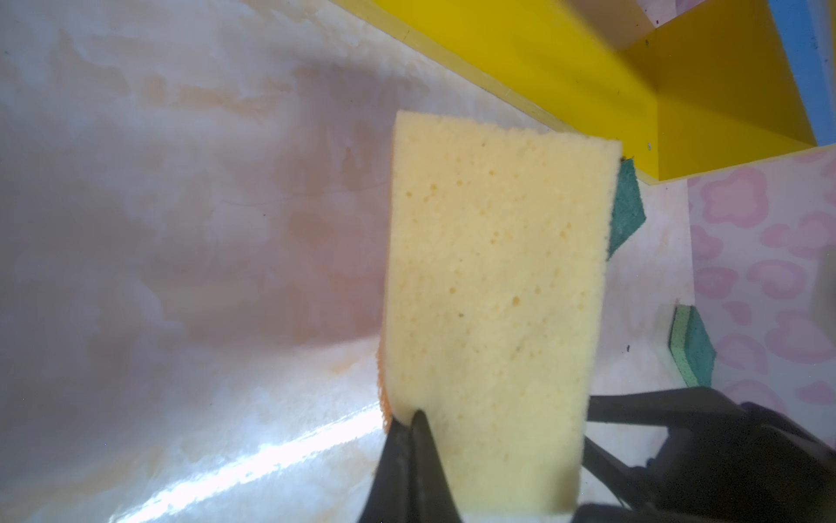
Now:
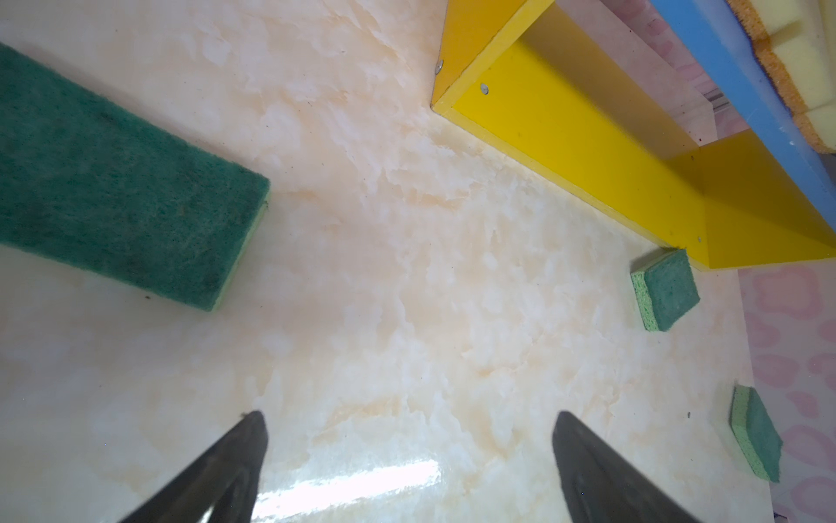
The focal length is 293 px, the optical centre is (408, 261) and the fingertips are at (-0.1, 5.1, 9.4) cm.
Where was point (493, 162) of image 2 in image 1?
[342, 33]
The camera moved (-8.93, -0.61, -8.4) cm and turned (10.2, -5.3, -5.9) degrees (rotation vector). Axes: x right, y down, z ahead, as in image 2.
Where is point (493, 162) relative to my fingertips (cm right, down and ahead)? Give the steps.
Same point in image 1: (342, 33)
Lens distortion: small
With the camera's turn undone = (342, 33) rotated by (-10.2, 5.3, 5.9) degrees = (394, 106)
Disparity in x = 394 - 493 = -99 px
Pixels from centre = 394 - 408 = -14 px
Depth = (focal length * move right - pixels from centre * move ahead) / disparity = (293 * (-8.93) - (-14) * (-8.4)) / (-99) = (-2616.49 - 117.6) / (-99) = -2734.09 / (-99) = 27.6 cm
Right of the camera ~ 8.1 cm
Down from the camera ~ -8.7 cm
Offset = (right, down, depth) - fingertips = (8.1, -8.7, 27.6) - (-0.1, 5.1, 9.4) = (8.2, -13.8, 18.2) cm
Between the fingers? no
